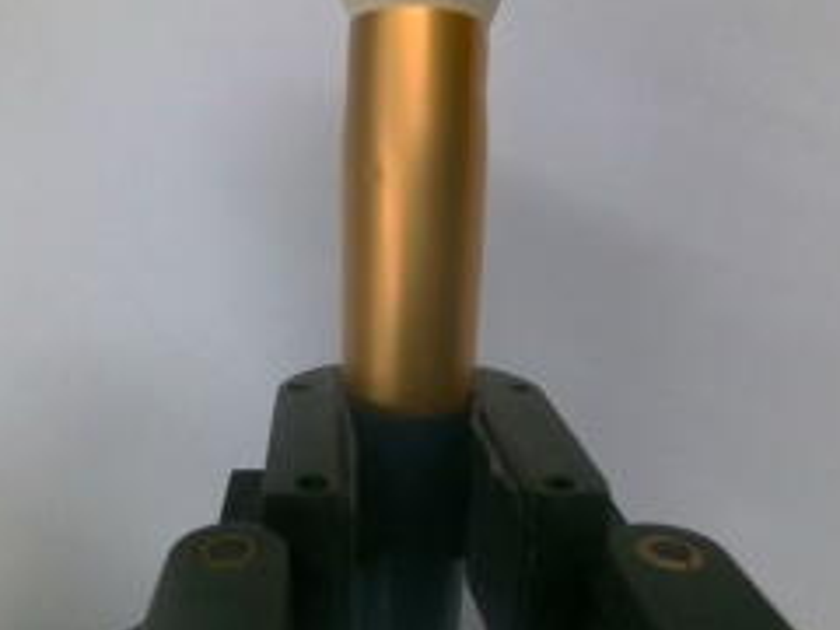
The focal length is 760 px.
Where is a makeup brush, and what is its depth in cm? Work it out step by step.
Position in the image: (421, 8)
Edge pixels: (344, 190), (484, 190)
Apparent size = 484 - 344 = 140 px
True size ≈ 1.4 cm
Distance from the camera = focal length · true size / apparent size = 760 · 1.4 / 140 = 7.6 cm
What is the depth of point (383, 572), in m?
0.09
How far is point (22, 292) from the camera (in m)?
0.17
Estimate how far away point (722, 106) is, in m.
0.16
